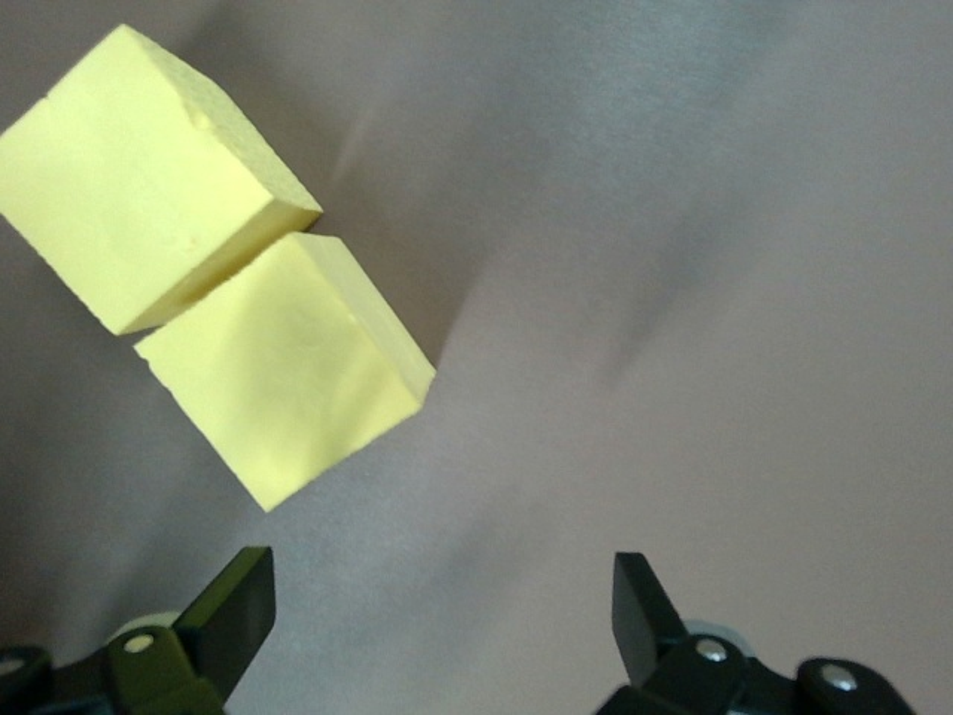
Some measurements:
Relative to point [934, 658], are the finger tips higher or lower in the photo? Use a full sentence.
The finger tips are higher in the photo.
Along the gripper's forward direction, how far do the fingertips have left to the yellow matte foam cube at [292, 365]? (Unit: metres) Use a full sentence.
The approach depth from the fingertips to the yellow matte foam cube at [292, 365] is about 0.010 meters.
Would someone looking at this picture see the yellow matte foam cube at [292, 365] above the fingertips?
Yes.
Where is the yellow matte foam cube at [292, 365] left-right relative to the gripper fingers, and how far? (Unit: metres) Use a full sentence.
The horizontal offset in the image from the tool tip to the yellow matte foam cube at [292, 365] is 0.045 meters left.
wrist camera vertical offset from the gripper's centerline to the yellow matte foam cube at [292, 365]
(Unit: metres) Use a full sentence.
The vertical component of the yellow matte foam cube at [292, 365]'s offset from the gripper axis, in the wrist image, is 0.061 meters up.
